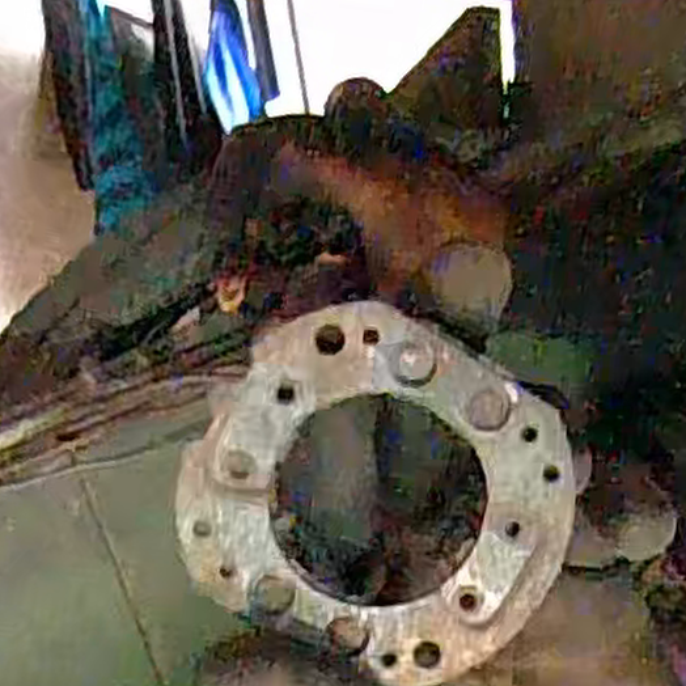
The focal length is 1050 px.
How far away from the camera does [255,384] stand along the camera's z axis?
0.183 meters

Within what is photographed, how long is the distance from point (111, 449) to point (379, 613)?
0.861 ft

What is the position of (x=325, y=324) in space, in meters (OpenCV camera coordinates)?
(-0.003, -0.003, 0.182)

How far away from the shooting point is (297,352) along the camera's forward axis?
0.182 m

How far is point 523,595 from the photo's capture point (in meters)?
0.190

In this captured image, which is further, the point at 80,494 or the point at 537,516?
the point at 80,494

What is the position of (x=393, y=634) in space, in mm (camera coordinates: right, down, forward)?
(9, 53, 188)

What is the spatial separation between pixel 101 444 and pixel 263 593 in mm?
257

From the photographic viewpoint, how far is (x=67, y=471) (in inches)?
16.65

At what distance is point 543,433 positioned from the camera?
187 mm

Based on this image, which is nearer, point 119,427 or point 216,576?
point 216,576

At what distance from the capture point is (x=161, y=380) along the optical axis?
45.4 cm

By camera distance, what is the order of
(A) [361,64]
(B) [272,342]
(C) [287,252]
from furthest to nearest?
(A) [361,64] → (C) [287,252] → (B) [272,342]

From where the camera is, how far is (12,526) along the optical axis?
42.4 cm

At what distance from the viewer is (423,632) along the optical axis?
189 millimetres

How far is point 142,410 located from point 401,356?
278 mm

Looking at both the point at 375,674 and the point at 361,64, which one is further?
the point at 361,64

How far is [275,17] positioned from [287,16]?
43 mm

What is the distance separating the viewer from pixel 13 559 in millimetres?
432

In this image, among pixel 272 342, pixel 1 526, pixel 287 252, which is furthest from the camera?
pixel 287 252

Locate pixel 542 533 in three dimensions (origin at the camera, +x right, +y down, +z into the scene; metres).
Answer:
(0.037, 0.035, 0.190)

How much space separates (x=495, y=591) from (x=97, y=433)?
0.901ft
